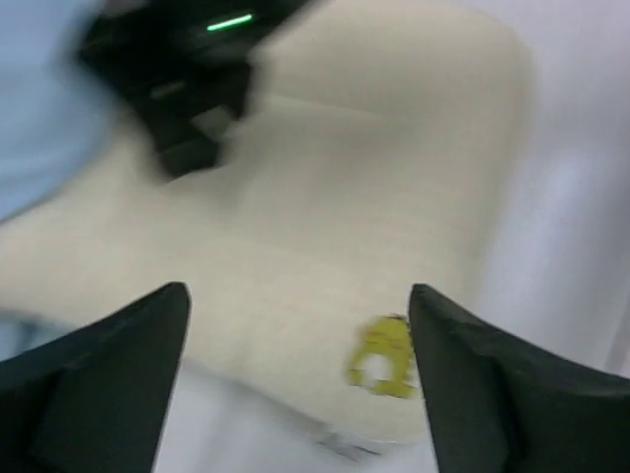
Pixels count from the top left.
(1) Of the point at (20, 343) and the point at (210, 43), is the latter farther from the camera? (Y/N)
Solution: N
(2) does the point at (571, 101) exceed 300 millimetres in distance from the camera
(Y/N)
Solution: Y
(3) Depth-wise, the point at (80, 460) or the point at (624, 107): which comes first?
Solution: point at (80, 460)
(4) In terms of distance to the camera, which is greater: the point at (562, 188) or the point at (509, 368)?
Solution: point at (562, 188)
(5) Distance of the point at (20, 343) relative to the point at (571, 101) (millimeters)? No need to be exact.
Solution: 553
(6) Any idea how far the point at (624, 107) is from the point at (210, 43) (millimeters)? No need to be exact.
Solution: 398
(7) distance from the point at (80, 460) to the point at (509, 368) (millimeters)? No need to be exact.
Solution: 78
